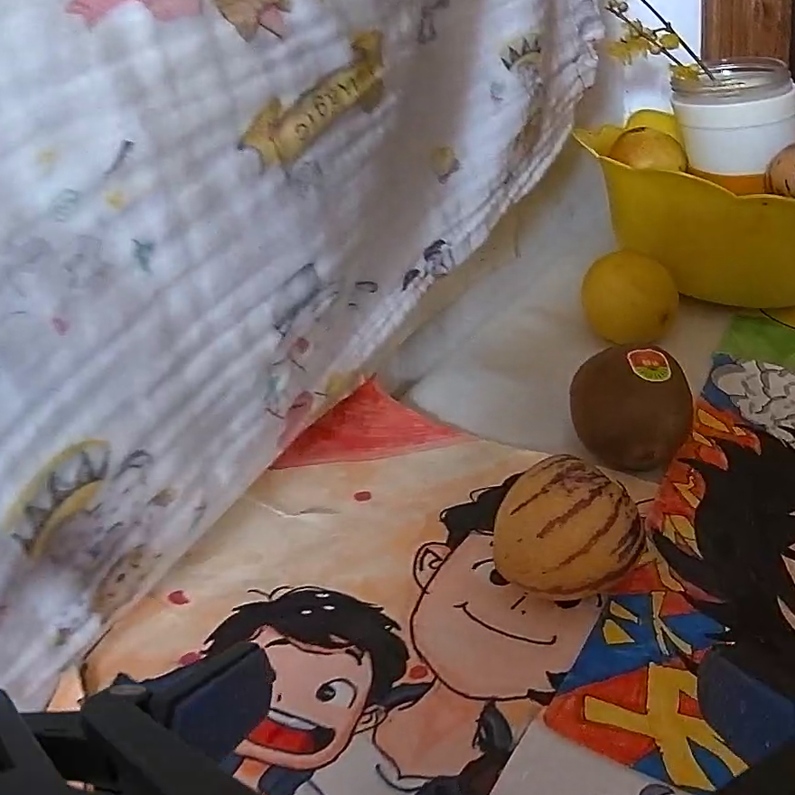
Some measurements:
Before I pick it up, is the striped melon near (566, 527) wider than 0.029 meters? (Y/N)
Y
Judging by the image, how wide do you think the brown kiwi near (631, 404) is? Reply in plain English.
Looks like 0.054 meters.
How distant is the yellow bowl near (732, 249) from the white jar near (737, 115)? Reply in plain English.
Just about 0.083 meters.
